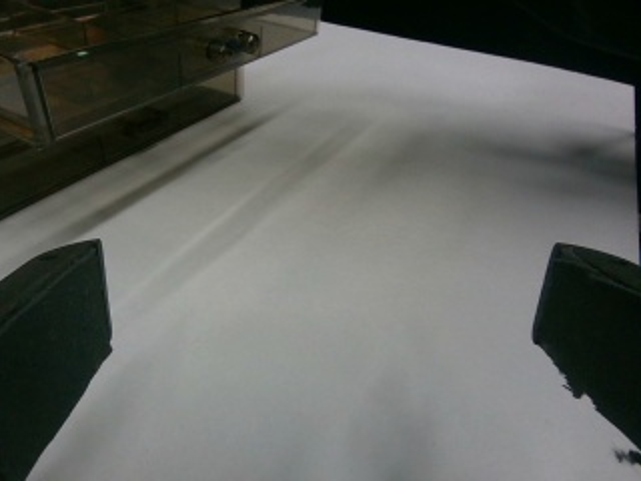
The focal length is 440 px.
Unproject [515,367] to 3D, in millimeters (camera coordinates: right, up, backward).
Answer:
(81, -53, -188)

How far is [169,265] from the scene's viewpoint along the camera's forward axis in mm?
208

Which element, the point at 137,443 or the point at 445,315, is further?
the point at 445,315

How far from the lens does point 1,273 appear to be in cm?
18.9

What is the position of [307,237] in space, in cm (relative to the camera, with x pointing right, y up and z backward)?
(-0.8, 0.2, -23.9)

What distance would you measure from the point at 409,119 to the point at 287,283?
0.236m

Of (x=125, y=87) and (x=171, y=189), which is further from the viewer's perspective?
(x=171, y=189)

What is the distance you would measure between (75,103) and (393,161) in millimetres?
218

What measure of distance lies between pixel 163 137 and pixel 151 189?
68 mm

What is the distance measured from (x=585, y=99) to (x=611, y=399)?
1.590 feet

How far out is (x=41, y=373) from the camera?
6.5 cm

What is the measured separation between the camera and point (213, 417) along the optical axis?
0.151m

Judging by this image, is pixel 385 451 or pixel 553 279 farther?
pixel 385 451

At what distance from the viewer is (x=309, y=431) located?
153mm

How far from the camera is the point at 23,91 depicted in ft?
0.473

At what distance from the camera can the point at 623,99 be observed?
1.590ft

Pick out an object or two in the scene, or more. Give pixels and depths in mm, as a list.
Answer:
- box (59, 83): 151 mm

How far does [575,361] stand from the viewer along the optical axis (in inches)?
3.32
